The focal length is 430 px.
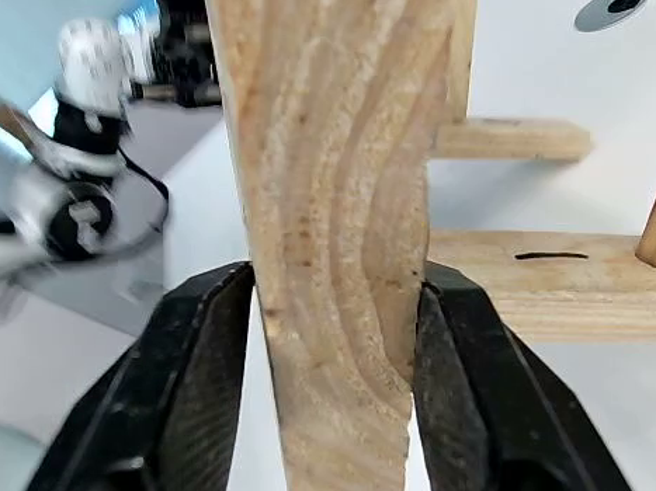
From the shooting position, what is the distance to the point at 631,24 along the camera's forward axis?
385mm

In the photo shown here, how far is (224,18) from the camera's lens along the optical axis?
0.212ft

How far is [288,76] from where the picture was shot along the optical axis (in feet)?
0.221

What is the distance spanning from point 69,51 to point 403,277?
14.11 inches

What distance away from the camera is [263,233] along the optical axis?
0.243ft

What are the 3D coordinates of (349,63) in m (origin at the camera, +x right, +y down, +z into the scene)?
(0.003, -0.029, 0.068)

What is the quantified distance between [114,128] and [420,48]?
351mm

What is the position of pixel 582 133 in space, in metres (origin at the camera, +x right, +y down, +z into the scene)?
(0.189, -0.083, 0.327)

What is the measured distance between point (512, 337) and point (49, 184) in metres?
0.388

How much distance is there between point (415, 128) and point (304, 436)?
7.0cm

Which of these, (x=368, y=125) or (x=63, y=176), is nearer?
(x=368, y=125)

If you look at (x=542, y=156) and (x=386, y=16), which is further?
(x=542, y=156)

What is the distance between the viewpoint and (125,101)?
347 mm

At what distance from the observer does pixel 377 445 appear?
9.9 centimetres

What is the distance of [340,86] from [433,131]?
17 mm

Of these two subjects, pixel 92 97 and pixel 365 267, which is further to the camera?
pixel 92 97

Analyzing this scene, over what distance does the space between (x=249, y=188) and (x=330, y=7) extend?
0.030 metres

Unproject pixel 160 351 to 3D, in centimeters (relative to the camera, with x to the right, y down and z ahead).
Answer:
(-2.5, 1.6, 6.1)

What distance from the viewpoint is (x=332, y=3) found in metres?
0.065

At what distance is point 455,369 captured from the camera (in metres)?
0.062

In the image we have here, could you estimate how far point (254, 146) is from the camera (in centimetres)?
7.0
